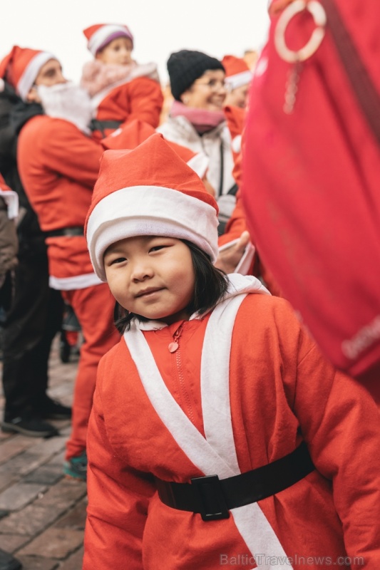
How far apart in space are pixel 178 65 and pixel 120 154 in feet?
7.25

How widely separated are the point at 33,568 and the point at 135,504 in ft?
4.44

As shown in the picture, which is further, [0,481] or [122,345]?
[0,481]

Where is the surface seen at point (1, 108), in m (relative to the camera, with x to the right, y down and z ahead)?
(-1.17, -1.09, 4.41)

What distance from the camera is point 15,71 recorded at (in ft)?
14.4

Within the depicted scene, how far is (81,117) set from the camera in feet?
13.5

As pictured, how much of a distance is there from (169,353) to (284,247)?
0.89 meters

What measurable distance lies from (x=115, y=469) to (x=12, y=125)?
2.88 metres

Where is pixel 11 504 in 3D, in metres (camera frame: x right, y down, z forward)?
(-0.91, 1.12, 3.63)

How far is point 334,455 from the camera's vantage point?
5.21 feet

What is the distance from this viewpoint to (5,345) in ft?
15.8

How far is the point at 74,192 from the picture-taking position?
3.93m

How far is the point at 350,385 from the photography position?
1.59 metres

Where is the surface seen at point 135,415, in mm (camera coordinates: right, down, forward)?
(-134, 317, 1737)

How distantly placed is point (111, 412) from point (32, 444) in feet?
9.59

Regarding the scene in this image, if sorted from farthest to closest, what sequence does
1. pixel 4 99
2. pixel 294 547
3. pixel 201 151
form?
pixel 4 99 → pixel 201 151 → pixel 294 547

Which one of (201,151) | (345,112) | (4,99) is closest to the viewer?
(345,112)

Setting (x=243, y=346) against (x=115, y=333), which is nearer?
(x=243, y=346)

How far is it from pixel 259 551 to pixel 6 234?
2.23 meters

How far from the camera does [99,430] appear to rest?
1.89 m

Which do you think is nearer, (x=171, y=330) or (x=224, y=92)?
(x=171, y=330)

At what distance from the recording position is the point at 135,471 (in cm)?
189

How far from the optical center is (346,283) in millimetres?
828
